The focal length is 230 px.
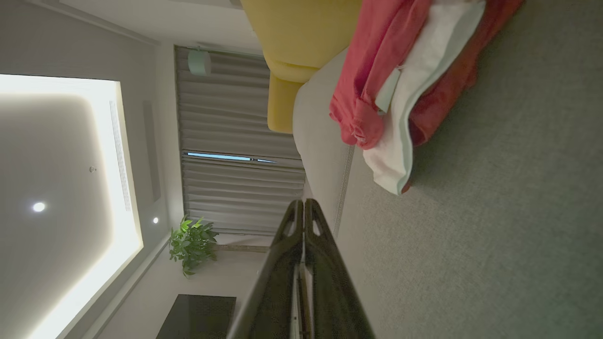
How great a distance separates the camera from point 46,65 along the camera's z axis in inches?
66.45

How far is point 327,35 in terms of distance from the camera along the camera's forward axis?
2.189ft

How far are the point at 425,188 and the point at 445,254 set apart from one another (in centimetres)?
5.4

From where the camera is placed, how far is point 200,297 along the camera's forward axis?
2811 mm

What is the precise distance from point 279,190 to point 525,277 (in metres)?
3.94

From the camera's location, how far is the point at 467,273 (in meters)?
0.14

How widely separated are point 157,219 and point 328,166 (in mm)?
3900

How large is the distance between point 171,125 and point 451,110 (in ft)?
13.01

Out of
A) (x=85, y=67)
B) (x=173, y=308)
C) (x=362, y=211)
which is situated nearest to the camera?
(x=362, y=211)

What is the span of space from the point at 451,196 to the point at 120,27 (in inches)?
131.52

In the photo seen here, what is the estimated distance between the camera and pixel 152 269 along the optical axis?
3.24 metres

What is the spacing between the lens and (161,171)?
11.995 feet

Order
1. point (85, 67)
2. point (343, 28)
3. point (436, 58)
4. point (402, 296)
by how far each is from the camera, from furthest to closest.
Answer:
point (85, 67), point (343, 28), point (402, 296), point (436, 58)

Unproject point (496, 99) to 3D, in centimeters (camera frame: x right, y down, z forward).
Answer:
(11.7, -5.3, 13.5)

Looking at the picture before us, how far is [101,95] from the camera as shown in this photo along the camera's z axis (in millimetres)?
2310

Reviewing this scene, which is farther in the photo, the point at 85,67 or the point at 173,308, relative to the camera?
the point at 173,308

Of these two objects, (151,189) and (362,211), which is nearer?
(362,211)

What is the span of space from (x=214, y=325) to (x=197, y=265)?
1.11 meters

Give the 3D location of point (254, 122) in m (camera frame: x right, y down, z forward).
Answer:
(-0.730, -1.021, 3.591)

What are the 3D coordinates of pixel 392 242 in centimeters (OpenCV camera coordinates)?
(8.9, 5.4, 22.9)

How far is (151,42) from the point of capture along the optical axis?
294.4 centimetres

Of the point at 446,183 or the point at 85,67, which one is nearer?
the point at 446,183

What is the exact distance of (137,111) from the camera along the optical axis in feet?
9.68
